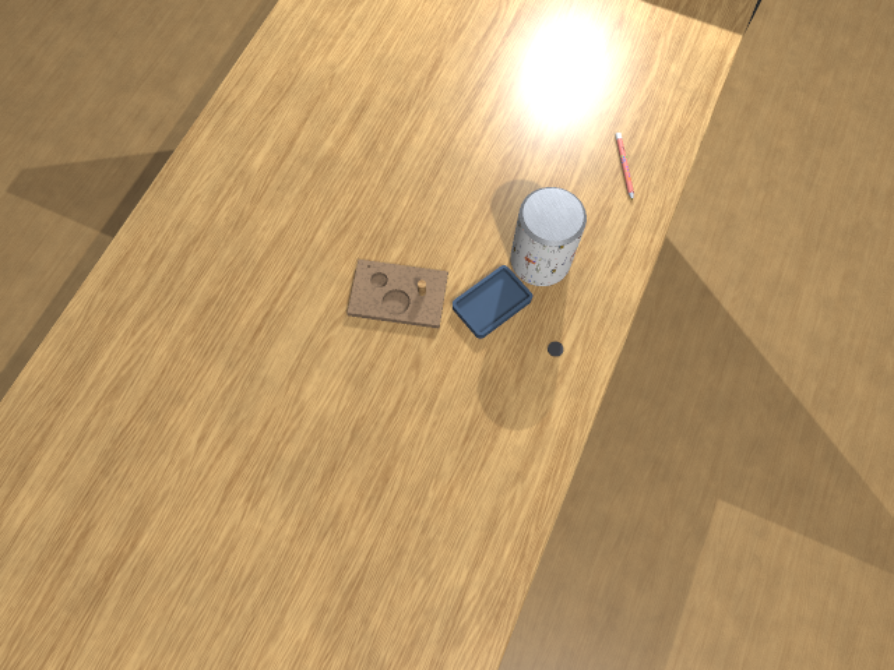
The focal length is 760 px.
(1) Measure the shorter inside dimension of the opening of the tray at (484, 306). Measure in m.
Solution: 0.048 m.
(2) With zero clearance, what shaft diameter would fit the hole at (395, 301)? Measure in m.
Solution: 0.033 m.
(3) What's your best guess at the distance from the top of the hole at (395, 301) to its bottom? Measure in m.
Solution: 0.008 m.
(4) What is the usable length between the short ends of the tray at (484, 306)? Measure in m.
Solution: 0.076 m.
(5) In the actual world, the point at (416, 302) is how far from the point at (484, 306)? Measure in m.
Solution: 0.080 m.
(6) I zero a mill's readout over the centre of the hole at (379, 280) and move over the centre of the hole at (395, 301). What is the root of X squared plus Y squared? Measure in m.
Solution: 0.035 m.
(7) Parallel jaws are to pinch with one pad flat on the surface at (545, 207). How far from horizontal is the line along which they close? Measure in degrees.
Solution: 90°.
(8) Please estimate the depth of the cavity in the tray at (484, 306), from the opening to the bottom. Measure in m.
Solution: 0.008 m.
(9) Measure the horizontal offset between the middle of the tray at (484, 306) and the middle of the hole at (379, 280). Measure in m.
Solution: 0.137 m.
